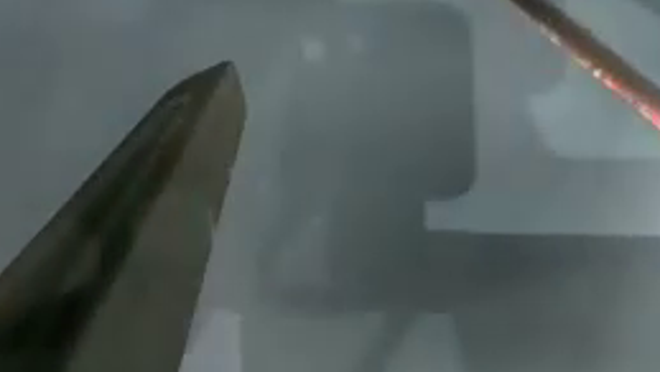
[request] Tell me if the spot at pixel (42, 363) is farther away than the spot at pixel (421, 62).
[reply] no
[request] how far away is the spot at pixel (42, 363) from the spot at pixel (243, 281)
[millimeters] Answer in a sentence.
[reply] The direct distance between the spot at pixel (243, 281) and the spot at pixel (42, 363) works out to 113 mm.
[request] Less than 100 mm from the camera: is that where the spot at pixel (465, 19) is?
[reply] no
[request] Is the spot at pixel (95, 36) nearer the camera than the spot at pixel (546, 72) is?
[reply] no
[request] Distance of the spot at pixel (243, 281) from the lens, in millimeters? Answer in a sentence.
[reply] In this image, the depth of the spot at pixel (243, 281) is roughly 197 mm.
